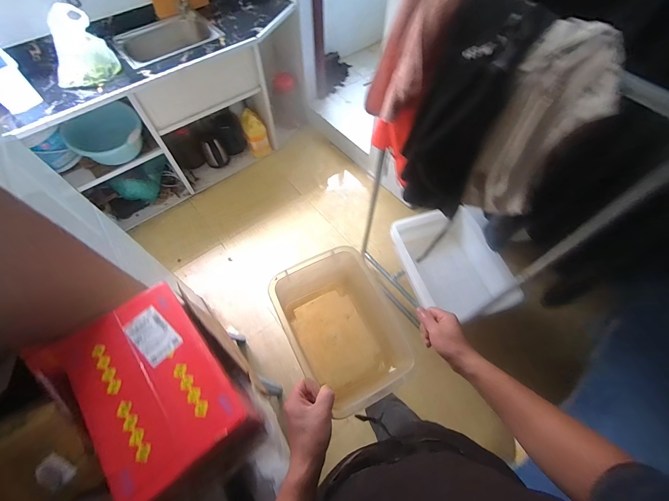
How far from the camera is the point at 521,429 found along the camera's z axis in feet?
1.352

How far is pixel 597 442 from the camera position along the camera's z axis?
36.0 cm

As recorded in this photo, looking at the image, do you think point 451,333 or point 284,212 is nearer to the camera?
point 451,333

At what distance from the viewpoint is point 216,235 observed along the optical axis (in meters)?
1.653

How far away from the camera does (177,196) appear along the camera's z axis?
1.673m

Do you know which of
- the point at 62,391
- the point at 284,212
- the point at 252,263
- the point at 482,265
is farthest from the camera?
the point at 284,212

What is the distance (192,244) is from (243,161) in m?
0.622

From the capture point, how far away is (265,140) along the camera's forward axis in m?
1.788

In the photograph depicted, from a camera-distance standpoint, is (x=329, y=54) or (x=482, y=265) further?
(x=329, y=54)

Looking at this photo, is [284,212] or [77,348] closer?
[77,348]

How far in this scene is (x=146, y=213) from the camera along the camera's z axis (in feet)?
5.091

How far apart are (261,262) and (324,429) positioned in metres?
1.278

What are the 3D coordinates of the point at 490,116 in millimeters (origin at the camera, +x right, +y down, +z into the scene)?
(296, -255, 569)

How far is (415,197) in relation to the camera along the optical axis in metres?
0.778

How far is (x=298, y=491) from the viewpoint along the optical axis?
37.4 centimetres

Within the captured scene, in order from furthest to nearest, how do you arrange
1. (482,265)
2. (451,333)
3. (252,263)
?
(252,263) > (482,265) > (451,333)

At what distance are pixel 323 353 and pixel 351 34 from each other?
2.160 meters

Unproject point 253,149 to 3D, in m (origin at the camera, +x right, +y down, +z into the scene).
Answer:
(-0.477, -0.600, 1.767)

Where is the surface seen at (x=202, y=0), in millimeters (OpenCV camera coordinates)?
(-589, -1117, 1334)

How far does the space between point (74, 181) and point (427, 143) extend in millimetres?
1439

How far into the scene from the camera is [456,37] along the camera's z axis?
0.515 metres

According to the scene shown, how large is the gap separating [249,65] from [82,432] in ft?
4.975

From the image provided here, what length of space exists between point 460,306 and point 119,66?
167.2 cm
